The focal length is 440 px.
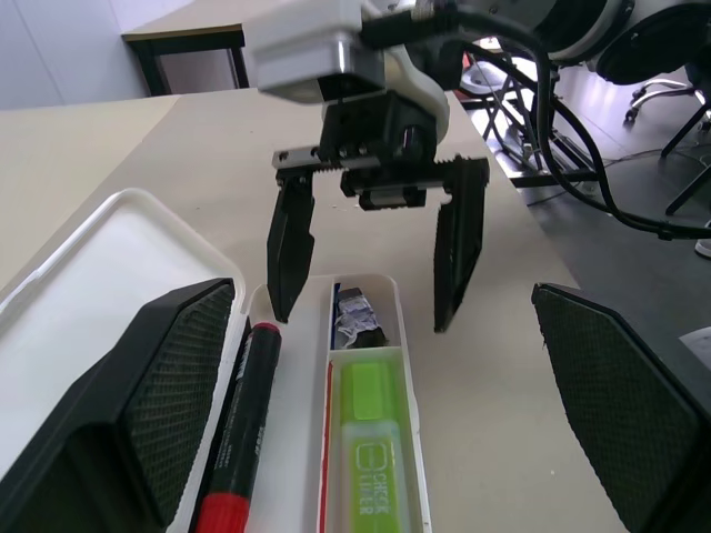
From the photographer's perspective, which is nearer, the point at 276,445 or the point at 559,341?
the point at 559,341

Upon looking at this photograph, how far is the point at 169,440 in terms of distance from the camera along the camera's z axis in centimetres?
6.8

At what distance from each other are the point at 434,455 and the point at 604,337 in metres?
0.129

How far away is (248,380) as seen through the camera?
202 mm

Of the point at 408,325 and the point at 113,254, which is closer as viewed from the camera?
the point at 113,254

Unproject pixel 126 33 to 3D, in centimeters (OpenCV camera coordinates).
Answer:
(-58.3, -59.9, 110.4)

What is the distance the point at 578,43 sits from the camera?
25.2cm

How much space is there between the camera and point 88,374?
6.3cm

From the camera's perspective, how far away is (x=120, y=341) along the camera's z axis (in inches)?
2.68

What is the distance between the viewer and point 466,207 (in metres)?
0.180

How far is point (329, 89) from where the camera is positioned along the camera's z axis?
156 millimetres

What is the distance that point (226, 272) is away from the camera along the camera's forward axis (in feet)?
0.804

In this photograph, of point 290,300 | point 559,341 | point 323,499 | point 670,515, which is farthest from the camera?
point 290,300

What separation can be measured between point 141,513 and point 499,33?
0.168 m

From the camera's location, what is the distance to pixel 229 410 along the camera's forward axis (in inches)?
7.61

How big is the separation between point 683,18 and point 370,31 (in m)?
0.205

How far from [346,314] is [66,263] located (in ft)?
0.450

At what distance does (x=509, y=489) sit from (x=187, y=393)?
14.6 cm

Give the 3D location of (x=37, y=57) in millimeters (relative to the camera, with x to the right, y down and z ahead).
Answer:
(-632, -421, 861)

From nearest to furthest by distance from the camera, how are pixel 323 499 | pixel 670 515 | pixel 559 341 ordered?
pixel 670 515 < pixel 559 341 < pixel 323 499

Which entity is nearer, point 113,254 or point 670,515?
point 670,515

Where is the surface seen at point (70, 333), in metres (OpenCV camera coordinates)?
(-0.106, 0.025, 0.161)

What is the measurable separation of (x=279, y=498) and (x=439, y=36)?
18.1 centimetres
